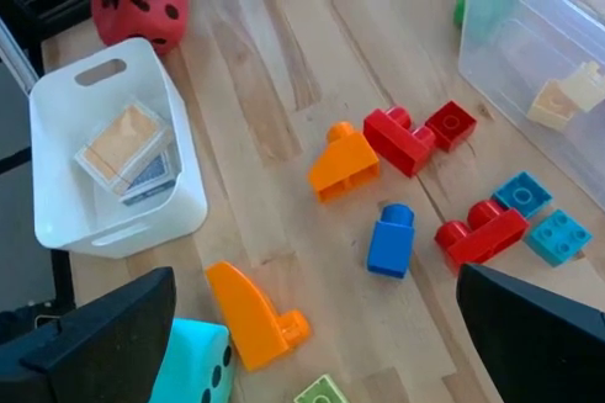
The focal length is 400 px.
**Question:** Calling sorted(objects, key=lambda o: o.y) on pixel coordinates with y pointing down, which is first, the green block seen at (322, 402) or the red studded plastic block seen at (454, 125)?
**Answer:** the red studded plastic block

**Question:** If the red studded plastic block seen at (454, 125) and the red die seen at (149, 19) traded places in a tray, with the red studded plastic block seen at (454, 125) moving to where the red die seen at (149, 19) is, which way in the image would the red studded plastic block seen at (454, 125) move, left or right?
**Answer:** left

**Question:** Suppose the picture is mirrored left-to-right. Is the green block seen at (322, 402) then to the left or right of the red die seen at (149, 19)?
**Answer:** left

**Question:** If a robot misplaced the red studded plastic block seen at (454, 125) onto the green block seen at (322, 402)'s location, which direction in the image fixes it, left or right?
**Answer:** right

